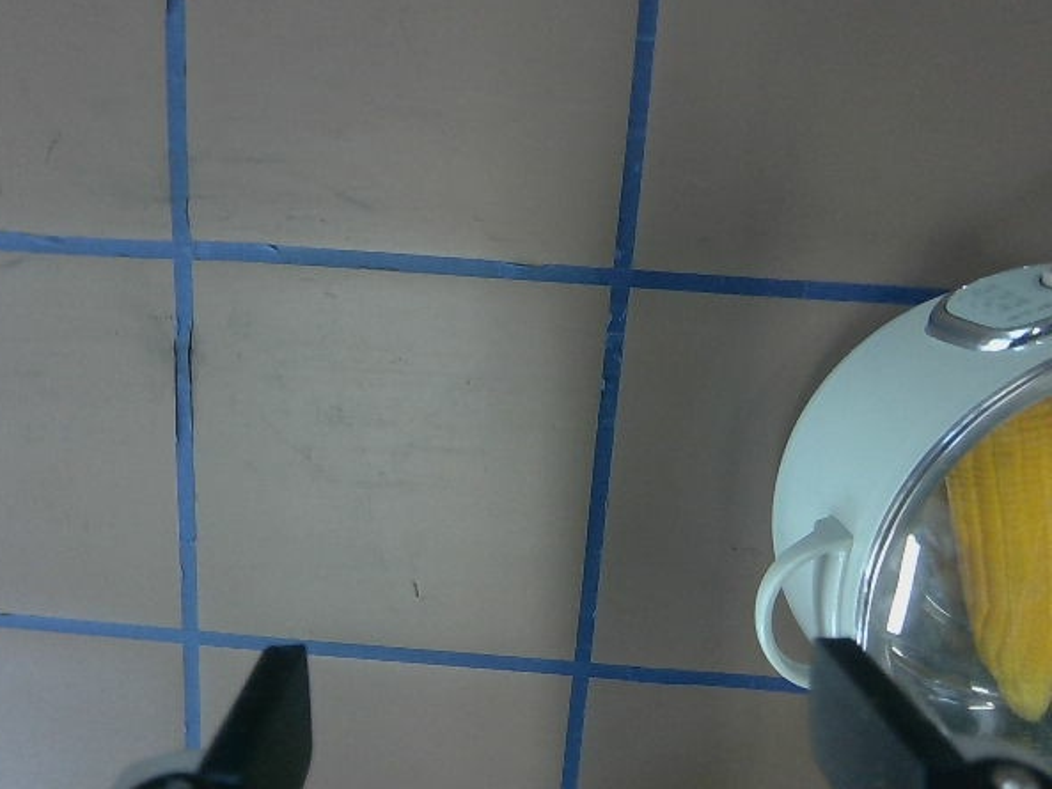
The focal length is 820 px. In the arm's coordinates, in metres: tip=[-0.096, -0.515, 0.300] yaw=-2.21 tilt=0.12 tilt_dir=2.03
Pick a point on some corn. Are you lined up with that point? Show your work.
Corn: pixel (999, 488)
Spot straight below the gripper: (542, 354)
Error right in the picture: about 0.204 m
Error up in the picture: about -0.043 m
Picture right, in the arm's axes = (cos(yaw), sin(yaw)) = (cos(-2.21), sin(-2.21)) = (-0.597, -0.803)
Picture up, in the arm's axes = (-sin(yaw), cos(yaw)) = (0.803, -0.597)
Move = error right * picture right + error up * picture up = 0.204 * (-0.597, -0.803) + (-0.043) * (0.803, -0.597) = (-0.156, -0.138) m
New position = tip + move = (-0.096, -0.515) + (-0.156, -0.138) = (-0.252, -0.653) m
Distance to move = sqrt((-0.156)^2 + (-0.138)^2) = 0.208 m
Lined up (within 0.02 m)? 0.208 >= 0.02, so no
